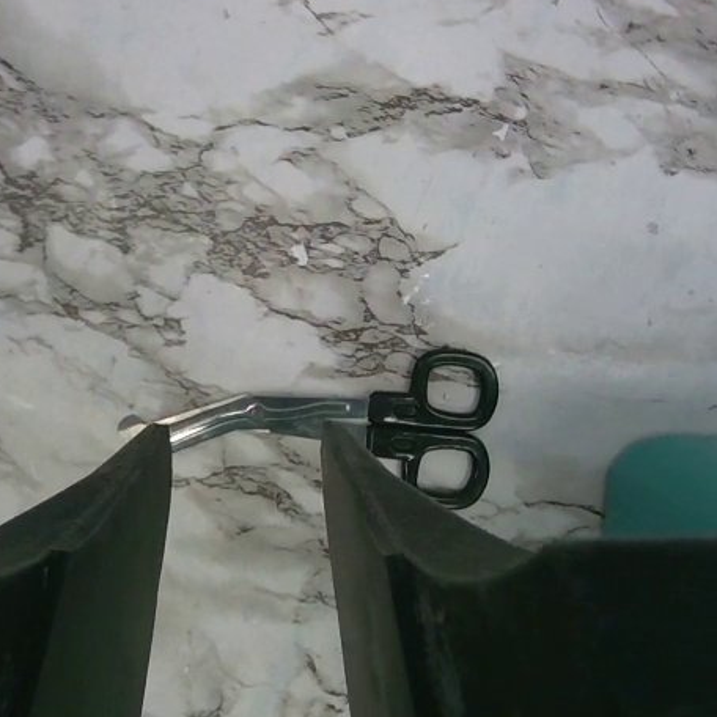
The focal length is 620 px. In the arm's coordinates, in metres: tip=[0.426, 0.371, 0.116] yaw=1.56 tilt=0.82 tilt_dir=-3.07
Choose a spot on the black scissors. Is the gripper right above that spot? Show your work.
Black scissors: pixel (403, 426)
Where the gripper would land: (274, 391)
Gap right in the image ≈ 0.049 m
Gap up in the image ≈ -0.013 m
Image right, in the arm's axes = (cos(yaw), sin(yaw)) = (cos(1.56), sin(1.56)) = (0.011, 1.000)
Image up, in the arm's axes = (-sin(yaw), cos(yaw)) = (-1.000, 0.011)
Move = gap right × image right + gap up × image up = 0.049 × (0.011, 1.000) + (-0.013) × (-1.000, 0.011) = (0.014, 0.049) m
Target = tip + move = (0.426, 0.371) + (0.014, 0.049) = (0.440, 0.420) m
Distance to move = √(0.014² + 0.049²) = 0.051 m
Lined up (within 0.02 m)? 0.051 ≥ 0.02, so no
